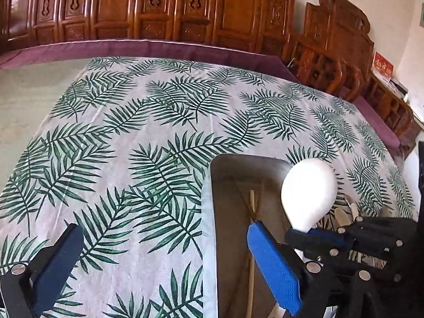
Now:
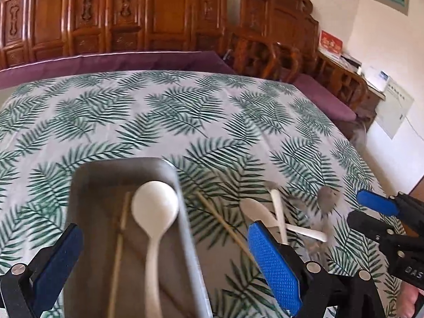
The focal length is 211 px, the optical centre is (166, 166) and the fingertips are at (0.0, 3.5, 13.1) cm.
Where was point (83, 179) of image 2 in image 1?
[219, 170]
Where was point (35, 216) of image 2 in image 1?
[144, 204]
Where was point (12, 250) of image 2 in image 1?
[113, 241]
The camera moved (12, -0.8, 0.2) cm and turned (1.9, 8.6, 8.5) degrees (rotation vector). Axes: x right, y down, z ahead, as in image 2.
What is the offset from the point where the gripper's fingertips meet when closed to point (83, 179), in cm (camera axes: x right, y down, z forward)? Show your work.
Match in image 1: (219, 170)
Lens distortion: small
Corrected for the turn = (219, 170) rotated by (-1.9, -8.6, -8.5) degrees = (187, 171)
Parallax in x = 187 - 83 = 104 px
Pixels from centre = 187 - 166 = 21 px
Depth = (focal length * move right - pixels from centre * move ahead) / parallax = (211 * 12 - 21 * 0.2) / 104 = (2532 - 4.2) / 104 = 2527.8 / 104 = 24.3 cm
Right of the camera ~ -10.1 cm
Down from the camera ~ 1.6 cm
Offset = (right, down, depth) - fingertips = (-10.1, 1.6, 24.3) - (0.0, 3.5, 13.1) = (-10.1, -1.9, 11.2) cm
Would the fingertips close on that exact spot? no
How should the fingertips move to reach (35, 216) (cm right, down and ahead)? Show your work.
Match in image 1: (144, 204)
Lens distortion: too large to triangulate
Depth by eye ~ 23.8 cm
Right of the camera ~ -17.5 cm
Down from the camera ~ 6.8 cm
Offset = (right, down, depth) - fingertips = (-17.5, 6.8, 23.8) - (0.0, 3.5, 13.1) = (-17.5, 3.3, 10.7) cm
Would the fingertips close on that exact spot? no
